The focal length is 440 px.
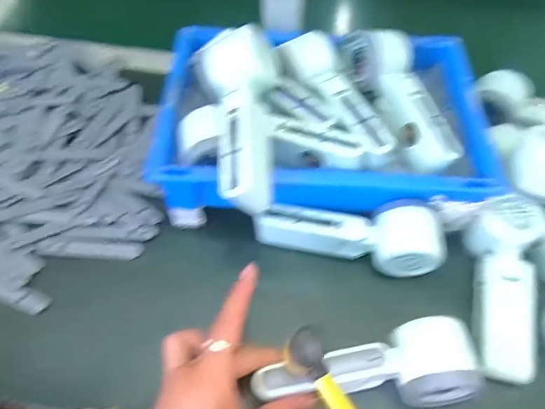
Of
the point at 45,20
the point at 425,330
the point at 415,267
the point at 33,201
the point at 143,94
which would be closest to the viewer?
the point at 425,330

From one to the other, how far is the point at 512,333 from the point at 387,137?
7.56 inches

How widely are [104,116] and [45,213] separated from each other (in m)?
0.137

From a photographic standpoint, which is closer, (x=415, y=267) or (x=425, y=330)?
(x=425, y=330)

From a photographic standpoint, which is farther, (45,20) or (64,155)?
(45,20)

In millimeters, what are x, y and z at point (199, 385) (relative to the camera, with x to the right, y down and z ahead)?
(-49, 122, 299)

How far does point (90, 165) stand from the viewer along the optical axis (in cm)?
47.5

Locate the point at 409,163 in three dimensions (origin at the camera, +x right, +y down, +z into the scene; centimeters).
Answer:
(13.0, -3.9, 42.2)

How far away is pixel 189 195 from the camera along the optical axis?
400 mm

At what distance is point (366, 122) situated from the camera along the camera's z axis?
396 mm

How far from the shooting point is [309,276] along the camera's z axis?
1.409 feet

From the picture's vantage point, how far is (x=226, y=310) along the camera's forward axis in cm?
32.5

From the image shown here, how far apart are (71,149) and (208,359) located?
30.2 centimetres

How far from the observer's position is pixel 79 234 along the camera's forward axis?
43.3cm

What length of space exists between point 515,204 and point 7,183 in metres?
0.500

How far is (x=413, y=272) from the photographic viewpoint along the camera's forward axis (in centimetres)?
39.9

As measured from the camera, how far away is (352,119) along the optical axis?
15.78 inches

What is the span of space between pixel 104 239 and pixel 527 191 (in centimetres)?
40.0

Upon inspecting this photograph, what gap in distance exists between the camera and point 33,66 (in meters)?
0.558

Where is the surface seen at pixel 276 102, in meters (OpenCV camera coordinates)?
(0.004, -0.097, 0.421)

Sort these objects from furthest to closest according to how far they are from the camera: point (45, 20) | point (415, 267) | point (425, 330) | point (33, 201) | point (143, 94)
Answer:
point (45, 20)
point (143, 94)
point (33, 201)
point (415, 267)
point (425, 330)

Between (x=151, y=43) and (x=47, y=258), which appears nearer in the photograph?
(x=47, y=258)

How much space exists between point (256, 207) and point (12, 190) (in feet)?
0.896
